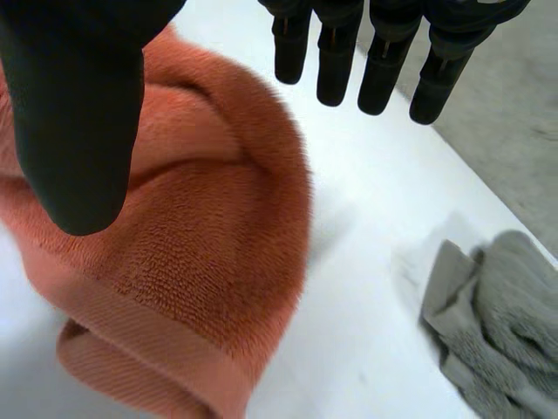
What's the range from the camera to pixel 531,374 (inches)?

roughly 9.1 inches

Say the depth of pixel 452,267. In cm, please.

roughly 34.4 centimetres

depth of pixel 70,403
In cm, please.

roughly 13.8 centimetres

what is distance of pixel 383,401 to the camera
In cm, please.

roughly 21.7 centimetres

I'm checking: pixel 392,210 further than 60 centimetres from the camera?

no

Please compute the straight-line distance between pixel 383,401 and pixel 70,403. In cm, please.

roughly 17.7 centimetres

